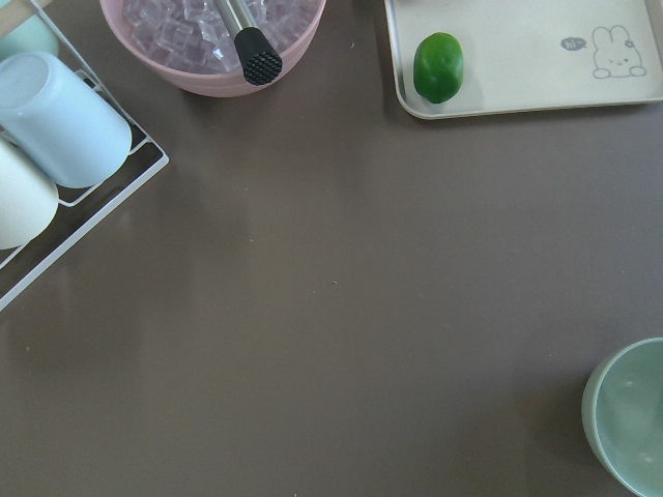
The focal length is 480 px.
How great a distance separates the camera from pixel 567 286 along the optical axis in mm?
469

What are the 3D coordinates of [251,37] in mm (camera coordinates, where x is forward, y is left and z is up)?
(377, 63, 167)

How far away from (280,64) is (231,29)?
0.173 ft

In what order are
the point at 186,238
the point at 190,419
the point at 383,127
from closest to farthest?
the point at 190,419
the point at 186,238
the point at 383,127

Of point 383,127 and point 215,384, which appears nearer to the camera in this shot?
point 215,384

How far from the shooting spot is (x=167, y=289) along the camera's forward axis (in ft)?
1.49

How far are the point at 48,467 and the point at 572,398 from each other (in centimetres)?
47.6

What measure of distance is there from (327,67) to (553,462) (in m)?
0.44

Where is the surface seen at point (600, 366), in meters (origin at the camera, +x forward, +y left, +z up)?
(0.418, -0.233, -0.100)

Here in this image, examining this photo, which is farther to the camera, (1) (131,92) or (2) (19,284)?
(1) (131,92)

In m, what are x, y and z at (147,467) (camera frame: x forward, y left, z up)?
(0.422, 0.162, -0.190)

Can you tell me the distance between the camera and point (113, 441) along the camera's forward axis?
0.43m

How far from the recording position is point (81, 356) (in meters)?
0.44

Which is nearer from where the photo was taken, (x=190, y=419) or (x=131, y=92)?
(x=190, y=419)

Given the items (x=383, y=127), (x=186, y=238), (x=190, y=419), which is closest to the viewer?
(x=190, y=419)

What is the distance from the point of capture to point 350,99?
1.644 ft

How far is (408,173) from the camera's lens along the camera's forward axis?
19.17 inches

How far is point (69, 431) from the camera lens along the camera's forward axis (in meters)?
0.43

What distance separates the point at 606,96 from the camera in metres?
0.51

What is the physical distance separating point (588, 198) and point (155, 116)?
0.45 metres

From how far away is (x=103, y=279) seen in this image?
17.90 inches

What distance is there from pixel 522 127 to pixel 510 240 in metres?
0.12

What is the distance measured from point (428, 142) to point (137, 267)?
0.31 metres
